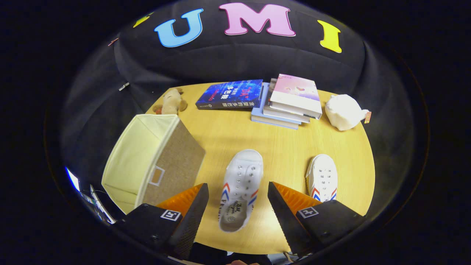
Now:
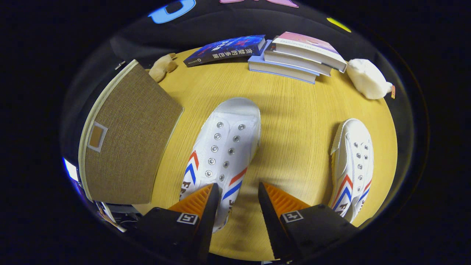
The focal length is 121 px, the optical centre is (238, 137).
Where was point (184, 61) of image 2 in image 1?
[196, 103]
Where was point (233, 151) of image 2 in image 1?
[250, 181]
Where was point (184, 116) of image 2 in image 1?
[207, 157]
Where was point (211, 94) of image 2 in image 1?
[226, 141]
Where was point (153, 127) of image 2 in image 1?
[190, 166]
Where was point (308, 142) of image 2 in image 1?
[291, 172]
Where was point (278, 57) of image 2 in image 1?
[273, 111]
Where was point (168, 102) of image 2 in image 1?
[198, 149]
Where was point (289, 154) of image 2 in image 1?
[280, 180]
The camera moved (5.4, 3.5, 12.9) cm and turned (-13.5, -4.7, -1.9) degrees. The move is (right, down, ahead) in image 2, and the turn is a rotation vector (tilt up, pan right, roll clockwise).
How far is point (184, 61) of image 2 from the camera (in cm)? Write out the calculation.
Match in image 1: (196, 103)
Lens distortion: too large to triangulate
Depth by eye ≈ 30.9 cm
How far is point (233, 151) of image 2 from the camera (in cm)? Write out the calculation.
Match in image 1: (250, 181)
Lens distortion: too large to triangulate
Depth by eye ≈ 15.1 cm
